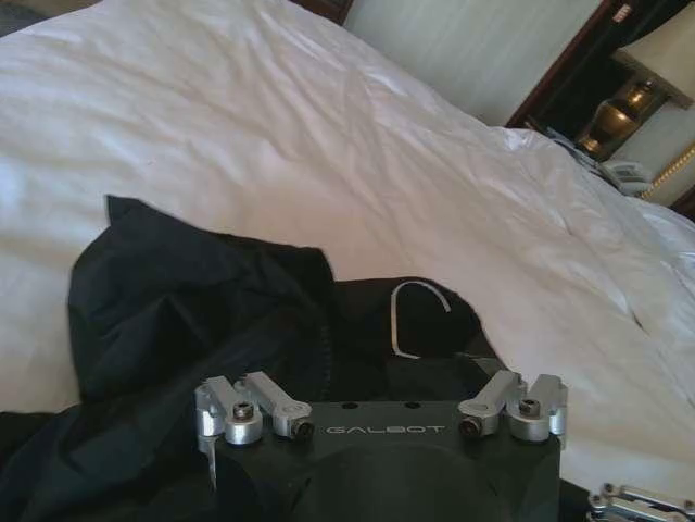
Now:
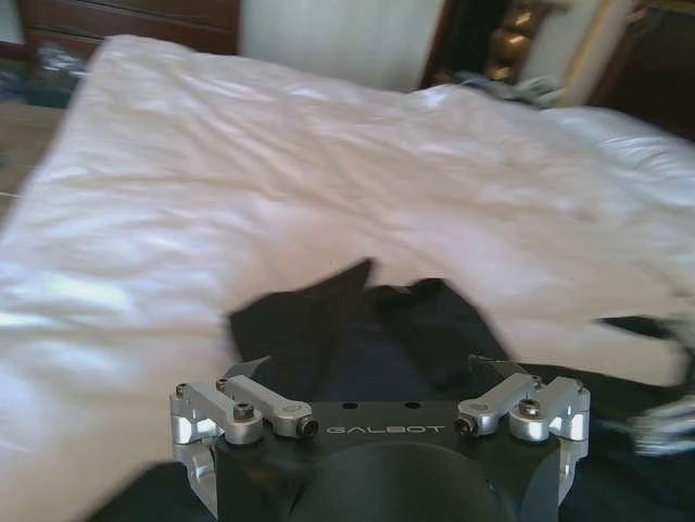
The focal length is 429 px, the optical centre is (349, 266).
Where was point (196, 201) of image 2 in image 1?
[189, 122]
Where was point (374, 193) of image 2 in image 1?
[407, 200]
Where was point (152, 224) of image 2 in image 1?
[117, 122]
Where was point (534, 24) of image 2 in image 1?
[650, 108]
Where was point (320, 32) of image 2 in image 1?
[427, 43]
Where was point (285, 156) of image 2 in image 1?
[325, 123]
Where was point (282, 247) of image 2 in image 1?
[265, 212]
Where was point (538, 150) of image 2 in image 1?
[609, 231]
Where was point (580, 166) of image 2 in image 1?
[653, 266]
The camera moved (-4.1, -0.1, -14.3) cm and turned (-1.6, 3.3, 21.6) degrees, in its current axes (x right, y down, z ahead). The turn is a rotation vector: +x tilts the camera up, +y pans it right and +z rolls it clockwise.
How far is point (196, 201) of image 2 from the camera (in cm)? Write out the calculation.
Match in image 1: (189, 122)
Lens distortion: small
Corrected for the turn = (189, 122) rotated by (1.6, -3.3, -21.6) degrees = (113, 181)
Shift in x = 113 - 196 = -83 px
Pixels from centre = 113 - 349 = -236 px
Depth = (focal length * move right - pixels from centre * move ahead) / shift = (429 * (-4.1) - (-236) * (-14.3)) / (-83) = (-1758.9 - 3374.8) / (-83) = -5133.7 / (-83) = 61.9 cm
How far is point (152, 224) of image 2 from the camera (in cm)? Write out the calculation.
Match in image 1: (117, 122)
Lens distortion: small
Corrected for the turn = (117, 122) rotated by (1.6, -3.3, -21.6) degrees = (41, 208)
Shift in x = 41 - 152 = -111 px
Pixels from centre = 41 - 349 = -308 px
Depth = (focal length * move right - pixels from centre * move ahead) / shift = (429 * (-4.1) - (-308) * (-14.3)) / (-111) = (-1758.9 - 4404.4) / (-111) = -6163.3 / (-111) = 55.5 cm
